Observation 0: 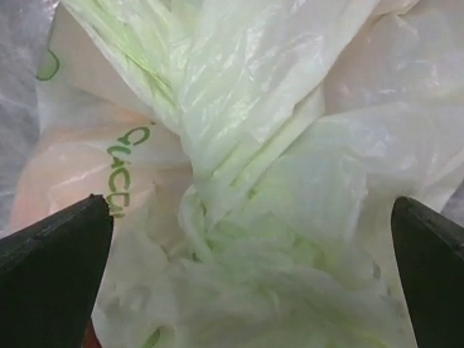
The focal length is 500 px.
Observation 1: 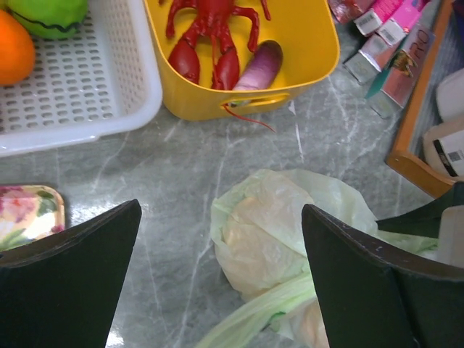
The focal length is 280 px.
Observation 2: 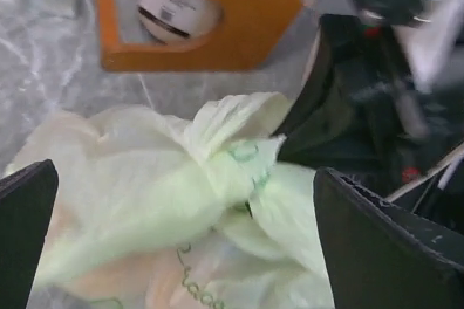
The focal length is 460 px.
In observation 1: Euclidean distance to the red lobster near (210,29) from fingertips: 11 inches
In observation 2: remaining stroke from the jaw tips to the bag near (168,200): 2 inches
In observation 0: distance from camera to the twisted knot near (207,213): 5 inches
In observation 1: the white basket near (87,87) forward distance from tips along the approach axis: 8 inches
